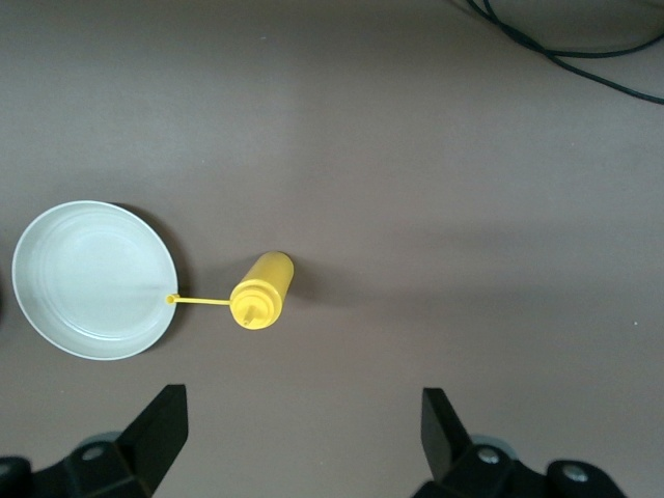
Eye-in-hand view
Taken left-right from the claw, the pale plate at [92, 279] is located 28.9cm to the left.
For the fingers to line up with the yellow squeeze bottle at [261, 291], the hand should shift 5.2cm to the left.
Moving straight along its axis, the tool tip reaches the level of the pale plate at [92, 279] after 33.8cm.
